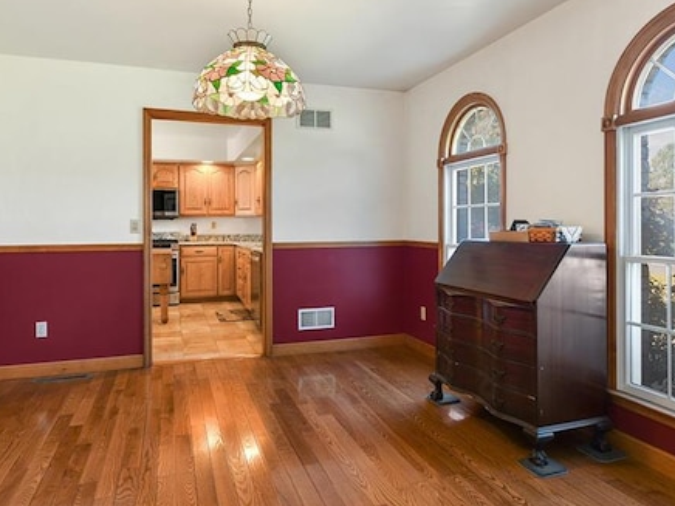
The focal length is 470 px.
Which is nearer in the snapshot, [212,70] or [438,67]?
[212,70]

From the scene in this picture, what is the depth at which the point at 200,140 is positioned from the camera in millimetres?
7226

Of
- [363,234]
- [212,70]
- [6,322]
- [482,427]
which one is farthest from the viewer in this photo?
[363,234]

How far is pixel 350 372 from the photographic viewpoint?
3.90m

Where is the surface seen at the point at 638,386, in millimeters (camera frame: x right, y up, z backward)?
(1594, -700, -2548)

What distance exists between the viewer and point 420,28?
3094 millimetres

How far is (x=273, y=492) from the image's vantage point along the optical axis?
2.16 m

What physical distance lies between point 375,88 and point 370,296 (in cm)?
205

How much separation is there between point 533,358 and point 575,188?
3.48 feet

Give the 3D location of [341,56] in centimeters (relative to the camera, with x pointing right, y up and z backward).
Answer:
(3, 156, -361)

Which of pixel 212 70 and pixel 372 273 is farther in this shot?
pixel 372 273

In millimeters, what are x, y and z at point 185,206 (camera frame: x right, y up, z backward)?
(-2408, 743, -7274)

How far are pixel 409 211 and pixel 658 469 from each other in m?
2.84

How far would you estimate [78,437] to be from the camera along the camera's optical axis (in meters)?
2.69

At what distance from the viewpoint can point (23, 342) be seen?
3703 mm

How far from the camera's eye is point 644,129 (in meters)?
2.42

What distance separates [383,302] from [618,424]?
2.40 metres

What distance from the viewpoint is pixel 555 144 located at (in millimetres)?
2882

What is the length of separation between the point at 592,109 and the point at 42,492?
339cm

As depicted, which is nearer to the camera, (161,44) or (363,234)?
(161,44)

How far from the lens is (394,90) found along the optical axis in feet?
15.1

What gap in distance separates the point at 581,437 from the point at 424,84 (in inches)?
122

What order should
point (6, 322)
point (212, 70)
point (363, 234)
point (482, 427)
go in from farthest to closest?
point (363, 234), point (6, 322), point (482, 427), point (212, 70)
